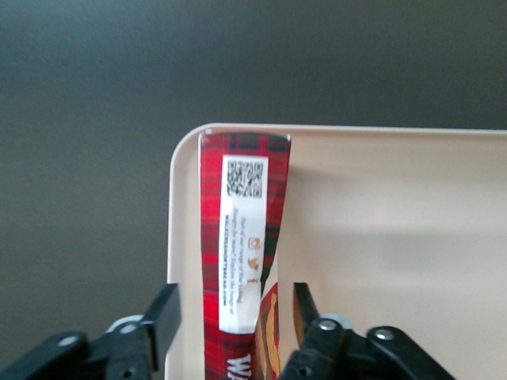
(1) Which one is closer to the fingertips here, the cream-white tray at pixel (396, 238) or the red cookie box at pixel (242, 262)?
Solution: The red cookie box
